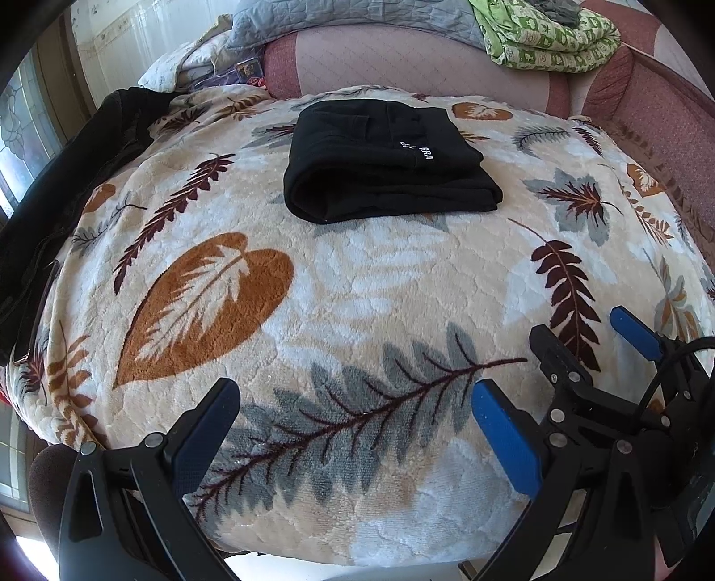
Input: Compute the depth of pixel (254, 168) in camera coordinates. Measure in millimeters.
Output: 272
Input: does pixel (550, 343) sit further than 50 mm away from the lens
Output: yes
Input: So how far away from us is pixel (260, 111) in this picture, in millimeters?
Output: 430
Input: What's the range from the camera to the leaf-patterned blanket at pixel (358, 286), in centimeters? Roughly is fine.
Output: 17
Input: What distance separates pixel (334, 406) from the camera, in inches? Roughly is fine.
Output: 5
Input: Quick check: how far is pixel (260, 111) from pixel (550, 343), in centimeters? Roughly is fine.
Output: 59
